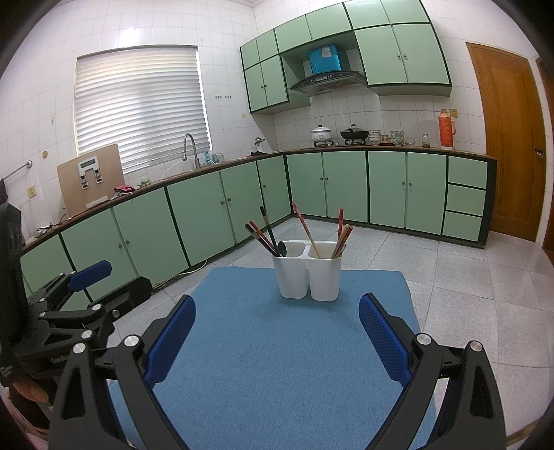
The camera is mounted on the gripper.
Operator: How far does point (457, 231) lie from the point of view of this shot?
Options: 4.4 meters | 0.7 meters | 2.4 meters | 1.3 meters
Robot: 1.3 meters
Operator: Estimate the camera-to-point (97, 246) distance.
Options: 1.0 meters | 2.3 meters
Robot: 1.0 meters
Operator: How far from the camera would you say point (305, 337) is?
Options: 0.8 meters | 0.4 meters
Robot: 0.4 meters
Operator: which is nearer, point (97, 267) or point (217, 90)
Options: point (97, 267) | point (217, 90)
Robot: point (97, 267)
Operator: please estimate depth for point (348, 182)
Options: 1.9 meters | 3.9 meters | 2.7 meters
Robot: 1.9 meters
